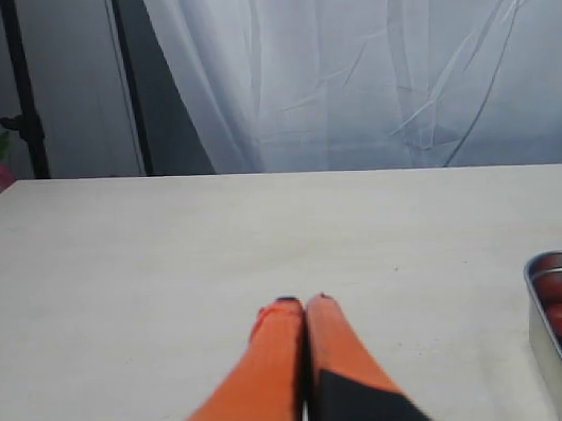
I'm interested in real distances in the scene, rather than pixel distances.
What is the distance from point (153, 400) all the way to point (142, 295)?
12.6cm

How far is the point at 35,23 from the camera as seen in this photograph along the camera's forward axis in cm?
97.3

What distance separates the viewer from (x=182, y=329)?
0.430 metres

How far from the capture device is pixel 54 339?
429mm

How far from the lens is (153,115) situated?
1022mm

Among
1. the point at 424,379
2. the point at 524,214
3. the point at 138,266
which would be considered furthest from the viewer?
the point at 524,214

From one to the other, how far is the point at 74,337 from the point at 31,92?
0.427 meters

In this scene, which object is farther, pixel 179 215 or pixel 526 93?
pixel 526 93

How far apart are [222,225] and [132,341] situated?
18.8 cm

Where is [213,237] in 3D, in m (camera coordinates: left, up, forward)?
(0.072, -0.028, 0.559)

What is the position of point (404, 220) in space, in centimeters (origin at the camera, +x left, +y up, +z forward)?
(-13.5, -1.0, 56.8)

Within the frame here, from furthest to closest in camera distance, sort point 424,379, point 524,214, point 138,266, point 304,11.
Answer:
point 304,11, point 524,214, point 138,266, point 424,379

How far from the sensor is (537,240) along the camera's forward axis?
1.691 feet

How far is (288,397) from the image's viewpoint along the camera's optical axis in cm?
7.8

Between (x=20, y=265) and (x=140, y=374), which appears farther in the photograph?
(x=20, y=265)

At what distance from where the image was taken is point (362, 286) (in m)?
0.466

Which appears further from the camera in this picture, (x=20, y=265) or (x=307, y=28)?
(x=307, y=28)

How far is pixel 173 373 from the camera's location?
38.9 centimetres

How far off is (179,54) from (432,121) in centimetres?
38.4

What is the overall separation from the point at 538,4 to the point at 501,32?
5.3 centimetres

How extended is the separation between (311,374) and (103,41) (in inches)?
38.92

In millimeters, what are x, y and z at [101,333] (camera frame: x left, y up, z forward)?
(144, -99, 432)

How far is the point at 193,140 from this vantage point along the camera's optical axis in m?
1.022
